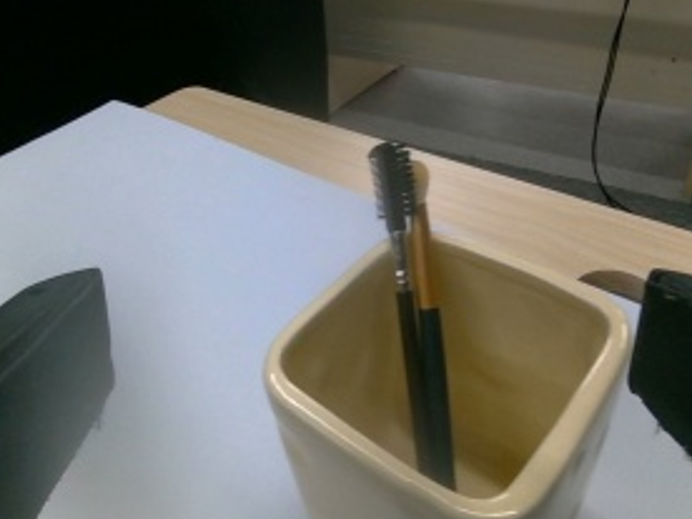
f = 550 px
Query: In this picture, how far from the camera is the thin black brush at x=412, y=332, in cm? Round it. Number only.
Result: 18
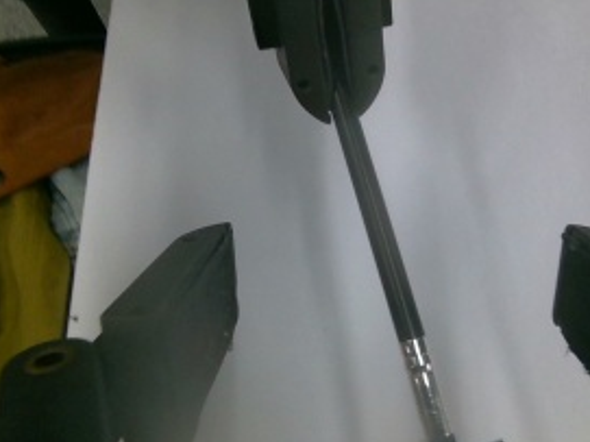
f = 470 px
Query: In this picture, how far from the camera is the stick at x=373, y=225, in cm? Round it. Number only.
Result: 10
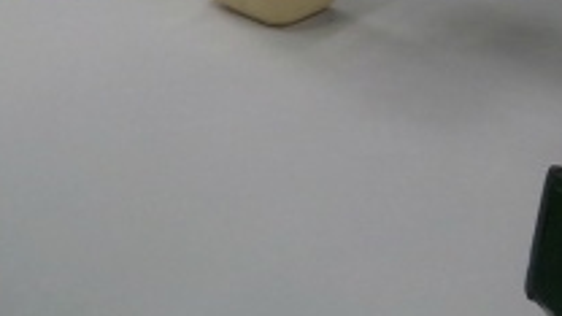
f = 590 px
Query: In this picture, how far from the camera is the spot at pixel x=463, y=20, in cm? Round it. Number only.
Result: 49
